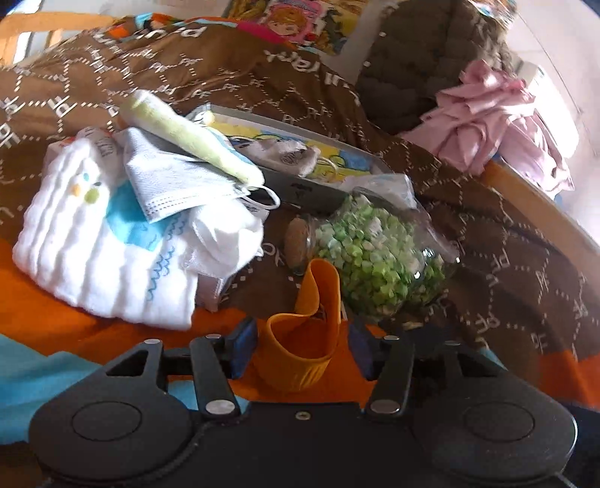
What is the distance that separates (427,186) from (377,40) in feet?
2.303

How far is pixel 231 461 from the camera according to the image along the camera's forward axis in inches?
1.69

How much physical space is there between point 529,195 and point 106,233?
644 mm

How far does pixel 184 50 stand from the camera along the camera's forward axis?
1.577 ft

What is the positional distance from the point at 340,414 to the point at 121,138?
17.5 centimetres

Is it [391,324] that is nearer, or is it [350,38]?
[391,324]

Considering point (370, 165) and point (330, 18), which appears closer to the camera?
point (370, 165)

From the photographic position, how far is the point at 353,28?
35.44 inches

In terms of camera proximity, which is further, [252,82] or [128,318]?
[252,82]

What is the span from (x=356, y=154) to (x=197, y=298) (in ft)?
1.540

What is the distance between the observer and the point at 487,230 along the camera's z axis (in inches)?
14.13

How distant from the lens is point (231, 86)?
1.714 ft

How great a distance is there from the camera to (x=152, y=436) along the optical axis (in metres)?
0.045

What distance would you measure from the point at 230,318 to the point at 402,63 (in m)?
0.934

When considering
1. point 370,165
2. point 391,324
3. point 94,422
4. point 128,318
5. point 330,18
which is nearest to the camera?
point 94,422

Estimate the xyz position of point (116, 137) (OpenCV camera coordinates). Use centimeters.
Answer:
(-11.5, -7.4, 13.1)

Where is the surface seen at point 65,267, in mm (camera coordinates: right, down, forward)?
(-124, 5, 106)

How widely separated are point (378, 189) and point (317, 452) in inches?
12.49

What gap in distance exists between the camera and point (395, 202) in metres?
0.317

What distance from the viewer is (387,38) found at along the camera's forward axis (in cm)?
72.0

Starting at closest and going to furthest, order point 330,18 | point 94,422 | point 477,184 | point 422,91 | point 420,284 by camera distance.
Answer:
1. point 94,422
2. point 420,284
3. point 477,184
4. point 422,91
5. point 330,18

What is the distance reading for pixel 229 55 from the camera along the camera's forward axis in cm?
54.1

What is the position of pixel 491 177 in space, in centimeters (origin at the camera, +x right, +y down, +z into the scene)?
(42.2, -18.4, 51.2)
